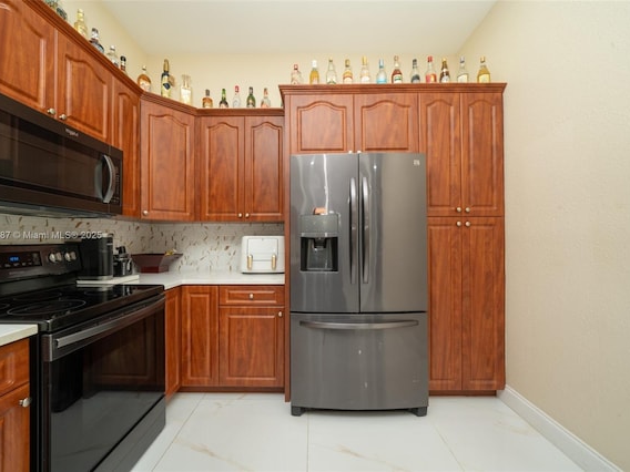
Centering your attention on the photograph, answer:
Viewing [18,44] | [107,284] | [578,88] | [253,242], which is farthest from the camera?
[253,242]

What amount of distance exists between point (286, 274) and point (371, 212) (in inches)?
28.1

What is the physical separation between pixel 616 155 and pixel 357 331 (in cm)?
159

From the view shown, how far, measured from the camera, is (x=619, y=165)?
1.34 metres

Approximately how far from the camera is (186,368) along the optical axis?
2.17 meters

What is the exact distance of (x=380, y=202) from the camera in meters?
1.96

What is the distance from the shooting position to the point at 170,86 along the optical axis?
254cm

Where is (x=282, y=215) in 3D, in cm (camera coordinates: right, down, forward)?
(-28, -17, 254)

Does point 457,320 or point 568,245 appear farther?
point 457,320

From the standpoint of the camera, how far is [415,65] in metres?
2.33

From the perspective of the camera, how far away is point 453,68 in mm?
2875

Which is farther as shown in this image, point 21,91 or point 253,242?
point 253,242

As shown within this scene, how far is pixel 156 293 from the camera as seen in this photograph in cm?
174

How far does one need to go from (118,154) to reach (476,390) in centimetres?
291

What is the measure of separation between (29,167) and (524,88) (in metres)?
2.75

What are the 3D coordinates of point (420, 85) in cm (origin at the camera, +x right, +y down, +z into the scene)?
(76, -108, 213)

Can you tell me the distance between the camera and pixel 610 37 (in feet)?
4.51

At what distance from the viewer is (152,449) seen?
1646 mm

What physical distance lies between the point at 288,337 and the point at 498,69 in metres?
2.48

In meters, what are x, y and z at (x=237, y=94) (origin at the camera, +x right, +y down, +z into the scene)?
(-0.70, -1.28, 2.69)

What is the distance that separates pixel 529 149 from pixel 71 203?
2.64m

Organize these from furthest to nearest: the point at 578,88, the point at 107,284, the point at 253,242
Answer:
the point at 253,242 → the point at 107,284 → the point at 578,88
